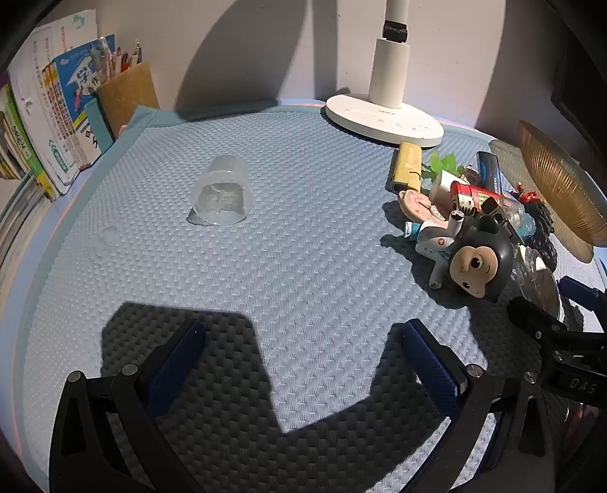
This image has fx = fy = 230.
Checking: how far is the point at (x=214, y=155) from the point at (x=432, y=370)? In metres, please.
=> approx 0.232 meters
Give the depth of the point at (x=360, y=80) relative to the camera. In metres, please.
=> Roughly 0.294 meters from the viewpoint.
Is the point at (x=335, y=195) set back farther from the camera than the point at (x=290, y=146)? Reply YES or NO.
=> NO.
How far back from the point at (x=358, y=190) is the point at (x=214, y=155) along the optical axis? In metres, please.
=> The point at (x=214, y=155) is farther by 0.031 meters.
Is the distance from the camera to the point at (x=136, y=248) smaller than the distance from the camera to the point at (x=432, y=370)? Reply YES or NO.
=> NO.
